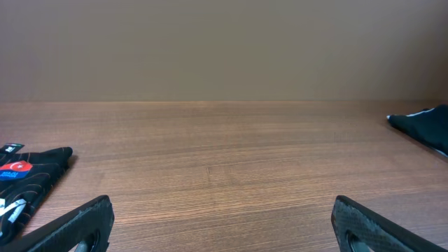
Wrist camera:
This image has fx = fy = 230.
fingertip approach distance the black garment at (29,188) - 6.0 inches
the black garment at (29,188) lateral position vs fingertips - Left by 9.9 inches
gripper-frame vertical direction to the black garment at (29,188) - Down
